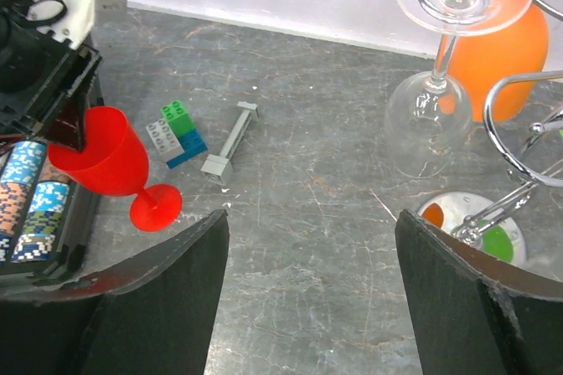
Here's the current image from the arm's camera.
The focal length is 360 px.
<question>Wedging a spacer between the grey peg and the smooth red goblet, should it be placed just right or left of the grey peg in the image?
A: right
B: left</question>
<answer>B</answer>
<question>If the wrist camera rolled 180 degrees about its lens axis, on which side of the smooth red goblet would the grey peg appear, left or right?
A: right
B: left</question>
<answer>B</answer>
